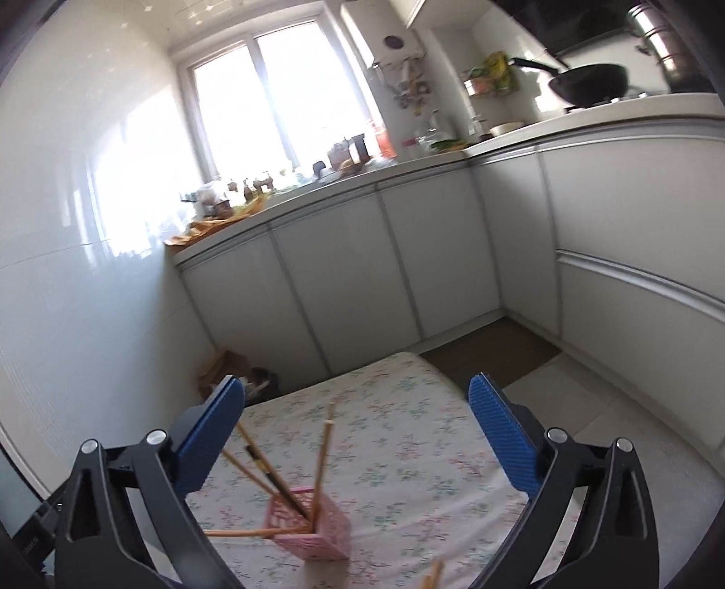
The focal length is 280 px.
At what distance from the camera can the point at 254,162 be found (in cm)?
141.6

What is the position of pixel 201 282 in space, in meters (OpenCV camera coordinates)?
(-0.580, -0.066, 0.925)

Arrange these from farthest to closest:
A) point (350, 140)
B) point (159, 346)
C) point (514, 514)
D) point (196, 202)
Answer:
point (350, 140)
point (196, 202)
point (159, 346)
point (514, 514)

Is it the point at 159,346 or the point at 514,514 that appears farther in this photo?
the point at 159,346

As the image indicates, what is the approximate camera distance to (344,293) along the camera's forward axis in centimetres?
100.9

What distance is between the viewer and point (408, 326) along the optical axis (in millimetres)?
1086

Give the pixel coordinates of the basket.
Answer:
(313, 530)

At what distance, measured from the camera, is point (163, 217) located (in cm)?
86.9

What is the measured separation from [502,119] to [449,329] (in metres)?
1.113

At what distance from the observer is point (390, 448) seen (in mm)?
413

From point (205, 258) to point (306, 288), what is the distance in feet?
1.295

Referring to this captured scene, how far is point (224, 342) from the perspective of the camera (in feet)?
3.275

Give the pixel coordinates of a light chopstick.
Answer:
(324, 453)

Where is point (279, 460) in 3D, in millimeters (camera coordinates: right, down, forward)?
(-148, 301, 450)

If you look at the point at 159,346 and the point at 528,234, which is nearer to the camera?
the point at 159,346

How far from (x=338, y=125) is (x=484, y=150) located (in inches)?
38.66

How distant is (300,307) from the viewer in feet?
3.285

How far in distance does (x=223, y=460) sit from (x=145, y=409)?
259 millimetres

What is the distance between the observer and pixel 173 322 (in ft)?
2.553
